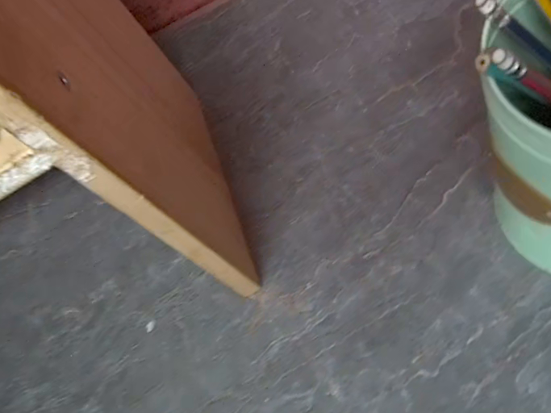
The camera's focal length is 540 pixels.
Quick one: depth of point (183, 112)?
Answer: About 17.4 in
I need to know which of point (105, 98) and point (163, 40) is farther from the camera.
Answer: Point (163, 40)
So is point (509, 143) further from the camera than 6.3 in, would you say? Write 1 for yes and 0 for no.
Answer: 1
Is the separation between point (165, 4) and the camera under 40 in? Write 1 for yes and 0 for no.
Answer: 1
